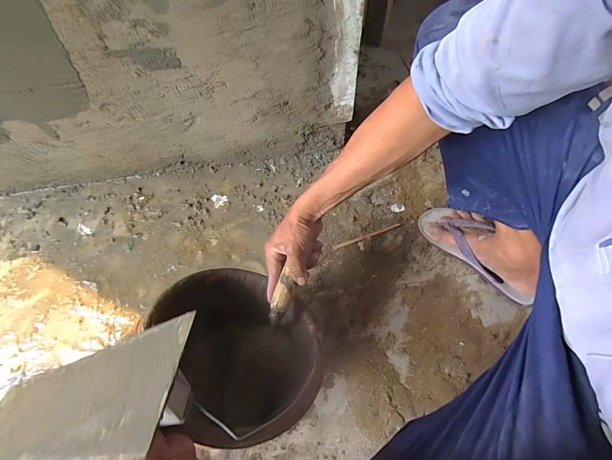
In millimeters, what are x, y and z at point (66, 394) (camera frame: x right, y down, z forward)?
(-233, 160, 311)

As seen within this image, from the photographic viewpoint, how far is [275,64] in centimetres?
53.1

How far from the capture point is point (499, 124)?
0.33 m

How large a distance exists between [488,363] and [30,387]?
0.67 m

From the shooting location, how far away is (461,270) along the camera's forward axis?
2.121 feet

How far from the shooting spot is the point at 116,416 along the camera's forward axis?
0.25m

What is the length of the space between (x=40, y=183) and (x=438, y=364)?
3.011ft

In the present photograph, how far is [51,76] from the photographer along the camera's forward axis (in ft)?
1.61

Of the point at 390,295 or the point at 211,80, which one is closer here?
the point at 211,80

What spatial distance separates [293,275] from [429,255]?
12.98 inches

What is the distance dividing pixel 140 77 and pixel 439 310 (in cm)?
66.5

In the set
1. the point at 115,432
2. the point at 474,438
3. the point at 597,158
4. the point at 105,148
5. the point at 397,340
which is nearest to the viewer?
the point at 115,432

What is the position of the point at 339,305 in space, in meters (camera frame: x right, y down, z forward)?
(0.064, 0.148, 0.624)

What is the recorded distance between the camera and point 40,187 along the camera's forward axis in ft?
2.40

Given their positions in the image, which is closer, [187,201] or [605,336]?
[605,336]

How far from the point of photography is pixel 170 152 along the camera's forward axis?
69.0 cm

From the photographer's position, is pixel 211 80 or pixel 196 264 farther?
pixel 196 264

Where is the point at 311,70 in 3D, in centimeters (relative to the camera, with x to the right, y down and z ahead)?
(0.9, -27.5, 55.1)

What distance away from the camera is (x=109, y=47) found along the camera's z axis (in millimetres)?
463

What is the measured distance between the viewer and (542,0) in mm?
219

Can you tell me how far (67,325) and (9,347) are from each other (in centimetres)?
10.7

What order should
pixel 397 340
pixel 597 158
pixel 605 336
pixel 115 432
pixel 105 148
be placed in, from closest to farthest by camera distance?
pixel 605 336, pixel 115 432, pixel 597 158, pixel 397 340, pixel 105 148

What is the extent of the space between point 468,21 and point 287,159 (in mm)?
509
